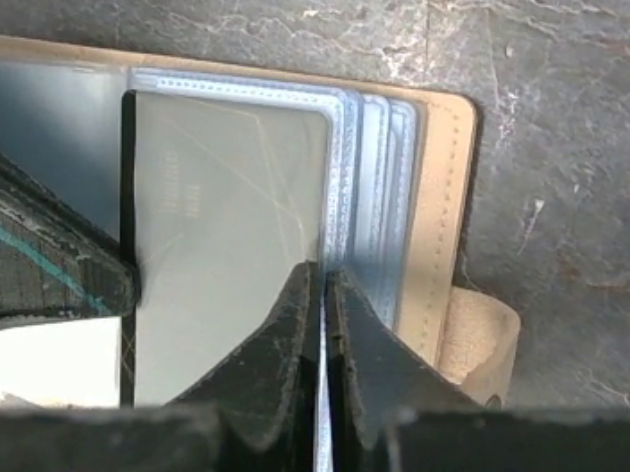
Estimate the distance from the camera to the spot at x=228, y=224. Reply in plain English.
It's roughly 0.163 m from the lens.
Tell me the distance from the viewpoint to pixel x=586, y=77. Reply in plain English.
Approximately 0.133 m.
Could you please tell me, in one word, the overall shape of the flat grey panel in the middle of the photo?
Rectangular
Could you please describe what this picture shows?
A dark gripper is positioned over a tan, book-like holder with clear stitched plastic sleeves and a flat grey panel, resting on a dark, stone-like surface.
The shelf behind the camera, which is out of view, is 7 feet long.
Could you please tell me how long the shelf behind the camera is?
The shelf behind the camera is 7 feet long.
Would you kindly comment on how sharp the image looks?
The image looks somewhat soft, with little fine detail.
